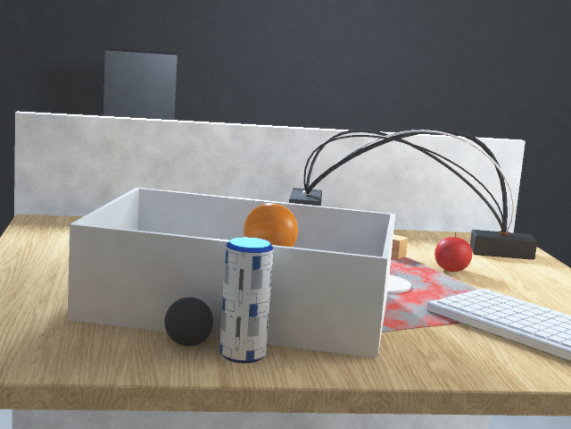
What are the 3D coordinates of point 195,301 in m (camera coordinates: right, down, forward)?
(-0.103, 0.100, 1.053)

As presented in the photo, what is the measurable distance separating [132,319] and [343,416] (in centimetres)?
88.1

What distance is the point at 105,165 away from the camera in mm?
1704

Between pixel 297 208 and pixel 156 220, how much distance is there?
210 millimetres

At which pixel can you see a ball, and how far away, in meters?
[188,321], 1.037 meters

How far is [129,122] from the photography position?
66.65 inches

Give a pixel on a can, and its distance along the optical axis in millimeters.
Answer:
[245, 299], 1007 millimeters

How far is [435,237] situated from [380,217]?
0.45 metres

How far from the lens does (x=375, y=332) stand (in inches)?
41.86

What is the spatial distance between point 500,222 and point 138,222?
0.65m

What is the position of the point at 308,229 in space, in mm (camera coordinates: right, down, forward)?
(33, 21, 1313)

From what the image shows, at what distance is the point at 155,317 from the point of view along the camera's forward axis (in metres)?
1.10

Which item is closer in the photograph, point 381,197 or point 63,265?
point 63,265

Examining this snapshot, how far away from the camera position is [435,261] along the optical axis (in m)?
1.54

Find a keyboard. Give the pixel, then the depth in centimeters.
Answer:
(554,333), 115.1 centimeters

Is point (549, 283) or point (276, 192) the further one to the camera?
point (276, 192)

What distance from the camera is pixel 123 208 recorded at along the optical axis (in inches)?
50.16

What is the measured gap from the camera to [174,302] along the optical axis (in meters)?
1.06

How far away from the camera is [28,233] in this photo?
1.52 m

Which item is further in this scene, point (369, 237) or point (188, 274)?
point (369, 237)
